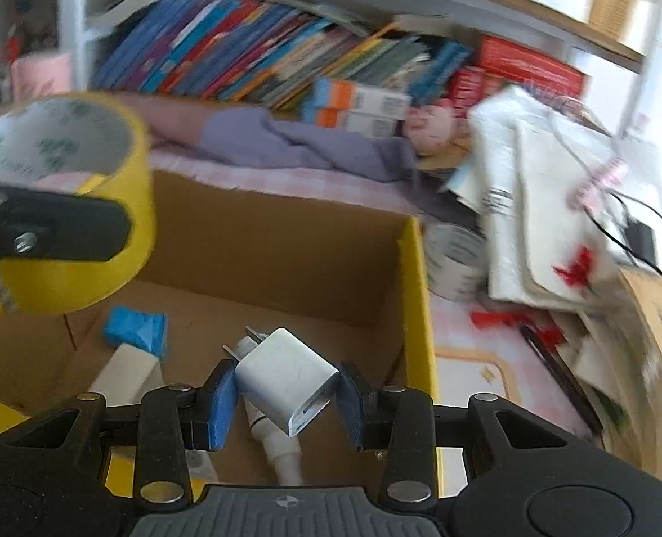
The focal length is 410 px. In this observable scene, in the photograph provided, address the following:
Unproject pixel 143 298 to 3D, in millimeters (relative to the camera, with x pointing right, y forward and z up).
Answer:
(-159, 334, -26)

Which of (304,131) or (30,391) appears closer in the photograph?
(30,391)

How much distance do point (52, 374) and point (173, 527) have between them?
0.267m

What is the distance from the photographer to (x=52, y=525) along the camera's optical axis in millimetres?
41

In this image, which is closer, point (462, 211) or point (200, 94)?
point (462, 211)

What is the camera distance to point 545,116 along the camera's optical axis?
0.491 metres

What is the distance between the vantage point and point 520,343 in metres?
0.384

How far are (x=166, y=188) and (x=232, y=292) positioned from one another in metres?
0.105

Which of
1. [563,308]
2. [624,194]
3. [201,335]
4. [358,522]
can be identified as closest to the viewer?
[358,522]

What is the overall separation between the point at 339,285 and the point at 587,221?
31.7cm

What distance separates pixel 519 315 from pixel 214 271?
11.96 inches

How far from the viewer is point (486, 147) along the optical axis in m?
0.451

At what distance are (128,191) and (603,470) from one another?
0.459ft

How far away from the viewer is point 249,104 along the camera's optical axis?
667 mm

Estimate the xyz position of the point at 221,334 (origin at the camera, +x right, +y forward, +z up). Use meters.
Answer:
(-0.086, 0.324, -0.053)

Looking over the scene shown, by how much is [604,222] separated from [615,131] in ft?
0.970

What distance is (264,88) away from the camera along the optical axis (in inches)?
25.75

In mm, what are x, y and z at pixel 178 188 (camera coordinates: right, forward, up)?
(-111, 291, 59)

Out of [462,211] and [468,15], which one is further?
[468,15]

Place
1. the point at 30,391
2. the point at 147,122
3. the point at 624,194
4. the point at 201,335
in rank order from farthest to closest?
the point at 147,122, the point at 624,194, the point at 201,335, the point at 30,391

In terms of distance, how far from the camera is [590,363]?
0.329m

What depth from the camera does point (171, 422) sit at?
75 millimetres

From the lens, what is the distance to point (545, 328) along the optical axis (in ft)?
1.287
